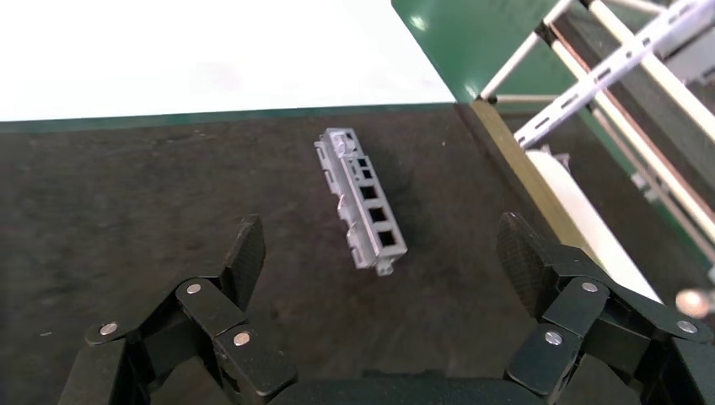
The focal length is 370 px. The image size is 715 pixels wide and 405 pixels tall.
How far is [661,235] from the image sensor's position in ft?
4.431

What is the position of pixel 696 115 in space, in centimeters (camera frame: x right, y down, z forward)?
(70.0, -19.1, 75.5)

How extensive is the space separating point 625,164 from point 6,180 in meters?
1.710

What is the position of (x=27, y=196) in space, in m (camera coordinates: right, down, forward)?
(-0.201, -0.007, 0.220)

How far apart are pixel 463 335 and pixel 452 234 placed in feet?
0.303

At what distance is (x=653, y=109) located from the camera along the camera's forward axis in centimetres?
81.5

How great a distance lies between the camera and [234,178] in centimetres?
28.4

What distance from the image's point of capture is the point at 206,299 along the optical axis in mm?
100

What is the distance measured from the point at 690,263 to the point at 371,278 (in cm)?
163.7

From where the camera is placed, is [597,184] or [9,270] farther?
[597,184]

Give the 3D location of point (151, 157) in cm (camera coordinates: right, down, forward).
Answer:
(-15.0, -3.6, 26.5)

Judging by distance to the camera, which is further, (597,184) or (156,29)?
(597,184)

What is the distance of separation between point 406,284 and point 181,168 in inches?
7.64

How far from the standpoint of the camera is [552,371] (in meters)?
0.074

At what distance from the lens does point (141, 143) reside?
0.877ft

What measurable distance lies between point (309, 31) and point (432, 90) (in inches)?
9.59

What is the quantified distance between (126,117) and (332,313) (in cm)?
21.2

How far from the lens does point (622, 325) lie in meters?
0.098

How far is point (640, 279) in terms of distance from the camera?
1.595ft

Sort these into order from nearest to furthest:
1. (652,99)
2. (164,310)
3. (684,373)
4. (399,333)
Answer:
(684,373) < (164,310) < (399,333) < (652,99)

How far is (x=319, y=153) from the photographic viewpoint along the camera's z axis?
330 millimetres

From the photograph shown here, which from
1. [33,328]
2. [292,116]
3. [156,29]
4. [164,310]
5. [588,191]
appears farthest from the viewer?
[588,191]
